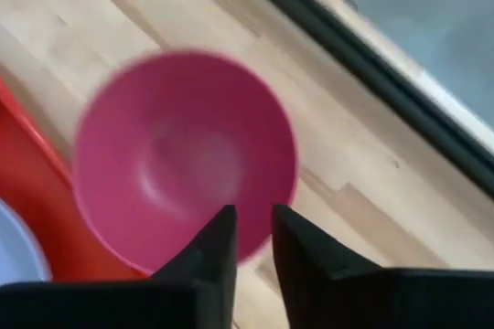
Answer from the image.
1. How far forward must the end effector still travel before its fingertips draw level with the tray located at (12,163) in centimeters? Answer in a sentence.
Ignoring sideways offset, the tray located at (12,163) is ahead of the fingertips along the approach axis by 16.2 centimetres.
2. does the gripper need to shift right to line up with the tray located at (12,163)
Nope
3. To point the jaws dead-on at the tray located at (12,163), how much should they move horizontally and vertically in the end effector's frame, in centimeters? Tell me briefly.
Go 21.0 centimetres to the left and 3.9 centimetres down.
